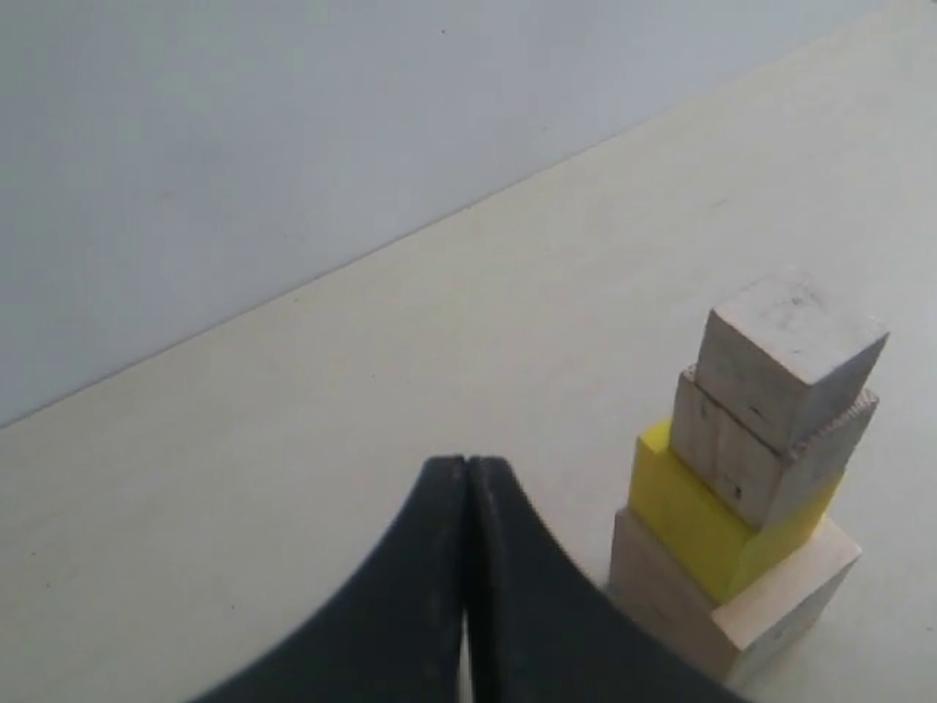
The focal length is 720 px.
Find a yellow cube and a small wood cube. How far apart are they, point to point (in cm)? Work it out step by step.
Yellow cube: pixel (723, 552), depth ≈ 29.8 cm
Small wood cube: pixel (788, 358), depth ≈ 22.9 cm
Difference across the image ≈ 8.4 cm
Depth difference = 29.8 − 22.9 = 6.9 cm
Straight-line distance = √(difference across the image² + depth difference²) = √(8.4² + 6.9²) = 10.9 cm
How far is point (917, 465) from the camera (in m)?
0.454
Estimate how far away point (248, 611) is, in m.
0.427
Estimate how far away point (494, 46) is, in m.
0.585
